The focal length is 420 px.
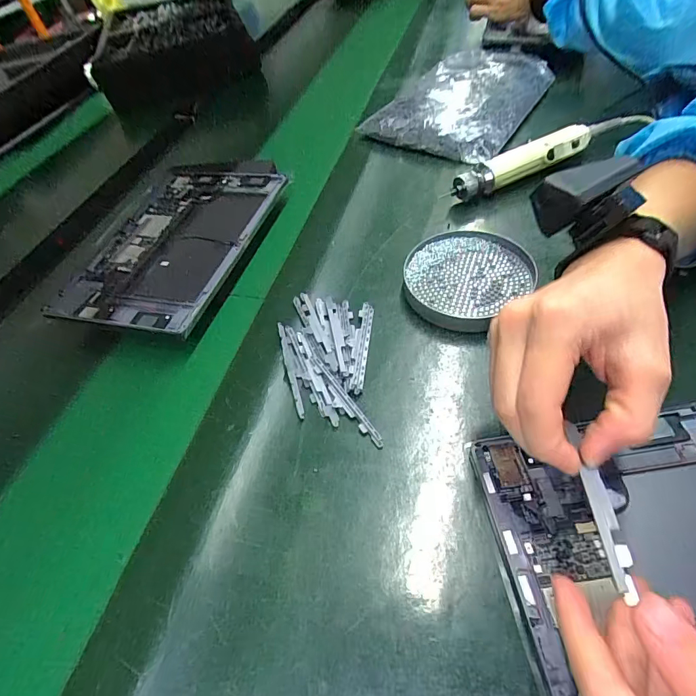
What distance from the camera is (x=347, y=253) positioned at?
0.429m

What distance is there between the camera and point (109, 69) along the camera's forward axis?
0.821m

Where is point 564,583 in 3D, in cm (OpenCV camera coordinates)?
(9.6, 10.4, 18.4)

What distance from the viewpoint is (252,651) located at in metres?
0.232

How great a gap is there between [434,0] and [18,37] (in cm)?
213.6

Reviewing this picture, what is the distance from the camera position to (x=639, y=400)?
7.66 inches

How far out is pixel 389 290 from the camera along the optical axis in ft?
1.302

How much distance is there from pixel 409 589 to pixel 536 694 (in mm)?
75

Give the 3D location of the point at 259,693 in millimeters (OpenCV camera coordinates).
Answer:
(-47, 183, 221)

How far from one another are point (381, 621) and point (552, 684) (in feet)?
0.291

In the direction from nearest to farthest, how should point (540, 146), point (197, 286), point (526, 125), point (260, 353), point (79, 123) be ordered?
point (260, 353)
point (197, 286)
point (540, 146)
point (526, 125)
point (79, 123)

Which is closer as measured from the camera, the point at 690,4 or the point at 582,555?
the point at 582,555

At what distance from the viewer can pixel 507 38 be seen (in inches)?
26.84

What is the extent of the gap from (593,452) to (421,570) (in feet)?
0.398

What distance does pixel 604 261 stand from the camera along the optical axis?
242mm

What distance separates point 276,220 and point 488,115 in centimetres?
30.9

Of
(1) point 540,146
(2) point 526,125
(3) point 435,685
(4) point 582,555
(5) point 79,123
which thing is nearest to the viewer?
(3) point 435,685

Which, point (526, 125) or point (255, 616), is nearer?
point (255, 616)

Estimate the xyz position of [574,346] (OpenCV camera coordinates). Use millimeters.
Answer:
(105, -1, 194)

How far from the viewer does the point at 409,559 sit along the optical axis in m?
0.255

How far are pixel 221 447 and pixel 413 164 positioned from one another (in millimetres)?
407

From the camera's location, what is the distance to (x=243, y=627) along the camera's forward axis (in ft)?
0.787

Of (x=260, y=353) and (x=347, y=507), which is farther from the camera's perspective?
(x=260, y=353)
